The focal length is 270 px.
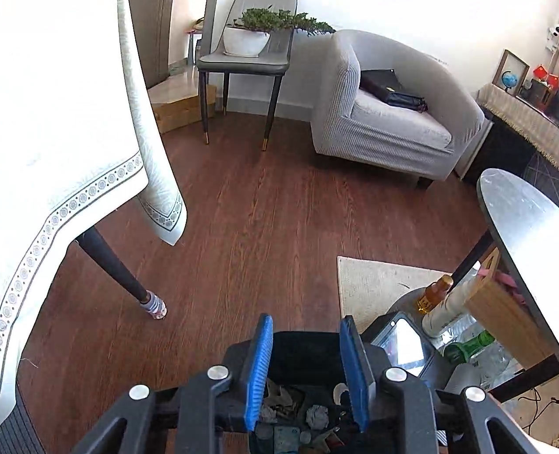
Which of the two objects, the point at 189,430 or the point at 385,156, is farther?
the point at 385,156

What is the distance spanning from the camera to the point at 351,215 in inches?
40.47

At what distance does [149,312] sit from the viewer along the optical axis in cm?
61.0

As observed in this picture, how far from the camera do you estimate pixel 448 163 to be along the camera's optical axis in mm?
1061

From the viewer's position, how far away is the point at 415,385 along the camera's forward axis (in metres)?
0.062

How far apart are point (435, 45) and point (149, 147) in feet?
5.511

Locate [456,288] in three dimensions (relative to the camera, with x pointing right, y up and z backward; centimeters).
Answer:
(36.9, -12.2, -46.5)

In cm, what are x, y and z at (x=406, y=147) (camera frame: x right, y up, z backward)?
(53.2, 35.1, -102.8)

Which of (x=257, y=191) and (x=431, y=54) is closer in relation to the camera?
(x=257, y=191)

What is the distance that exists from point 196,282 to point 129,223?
373mm

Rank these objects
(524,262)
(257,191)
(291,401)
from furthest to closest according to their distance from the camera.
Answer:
(257,191) > (291,401) > (524,262)

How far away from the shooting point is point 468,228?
3.653 ft

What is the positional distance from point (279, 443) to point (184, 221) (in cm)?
48.9

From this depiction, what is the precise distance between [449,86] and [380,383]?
141.3cm

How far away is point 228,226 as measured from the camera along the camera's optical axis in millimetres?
904

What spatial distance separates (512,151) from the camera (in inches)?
47.47

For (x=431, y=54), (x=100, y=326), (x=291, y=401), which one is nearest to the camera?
(x=291, y=401)

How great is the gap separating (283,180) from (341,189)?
0.253 m

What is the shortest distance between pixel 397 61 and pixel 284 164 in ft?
2.895

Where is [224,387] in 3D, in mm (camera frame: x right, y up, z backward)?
(-18, -47, -69)

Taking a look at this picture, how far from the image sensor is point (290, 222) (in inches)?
37.51

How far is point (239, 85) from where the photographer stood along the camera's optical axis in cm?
150.5

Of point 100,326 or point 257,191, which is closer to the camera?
point 100,326
